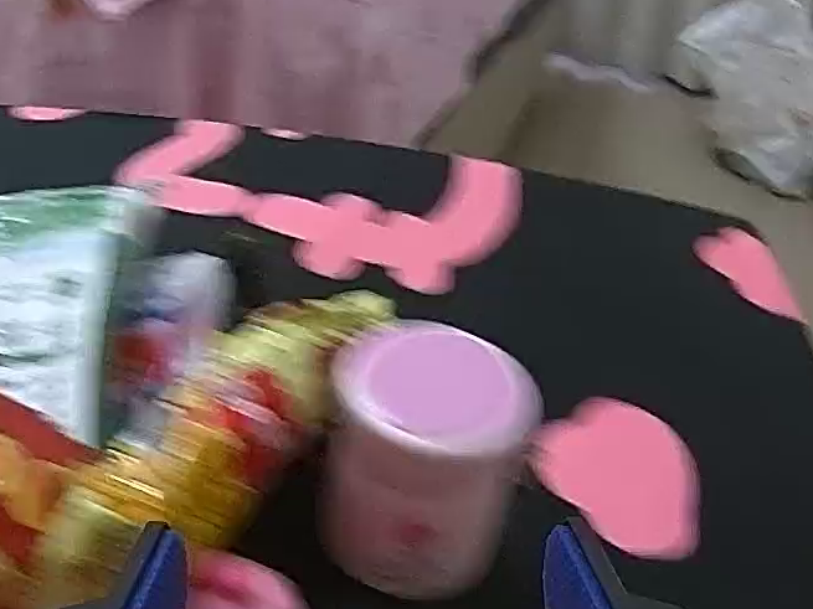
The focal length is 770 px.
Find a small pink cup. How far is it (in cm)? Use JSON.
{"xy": [435, 411], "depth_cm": 19.2}
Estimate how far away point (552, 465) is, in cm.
26.8
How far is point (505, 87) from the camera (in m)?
1.354
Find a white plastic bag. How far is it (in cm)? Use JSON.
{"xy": [759, 52], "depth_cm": 145.1}
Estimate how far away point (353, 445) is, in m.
0.197
